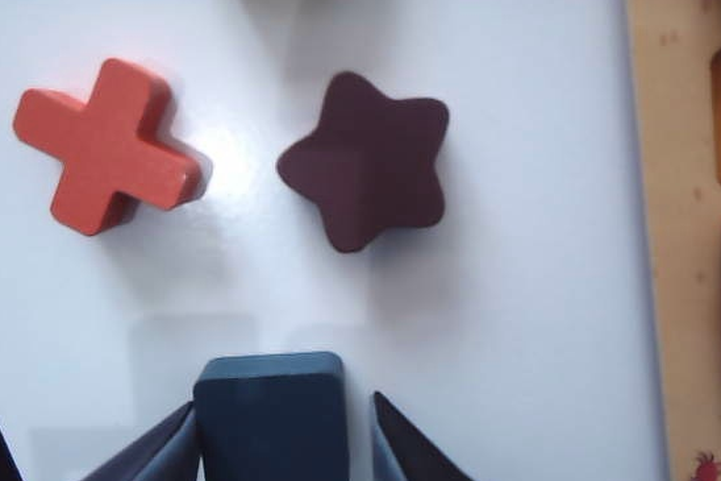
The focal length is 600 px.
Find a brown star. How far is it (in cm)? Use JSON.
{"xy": [367, 157], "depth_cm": 11.8}
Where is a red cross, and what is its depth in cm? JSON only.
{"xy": [108, 141], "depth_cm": 12.0}
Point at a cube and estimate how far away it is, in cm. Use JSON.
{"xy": [274, 430], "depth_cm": 13.4}
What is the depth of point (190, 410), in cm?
13.6
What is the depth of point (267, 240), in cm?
13.7
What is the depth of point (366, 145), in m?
0.117
